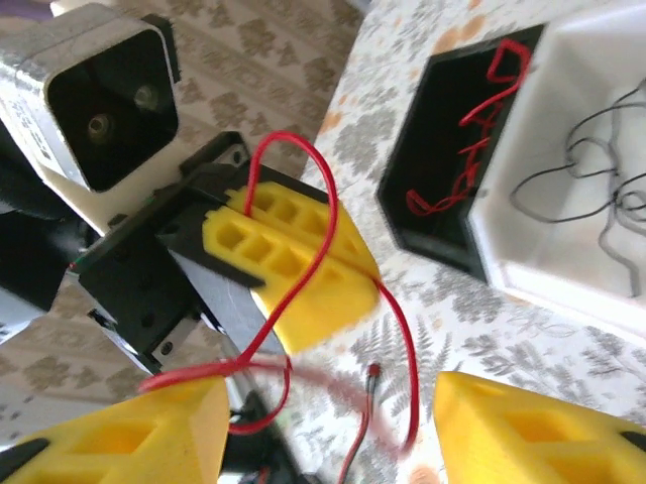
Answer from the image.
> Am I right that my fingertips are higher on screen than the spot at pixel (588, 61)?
no
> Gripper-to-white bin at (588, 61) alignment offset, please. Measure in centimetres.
17.8 right, then 7.1 up
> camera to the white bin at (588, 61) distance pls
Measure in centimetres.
26.3
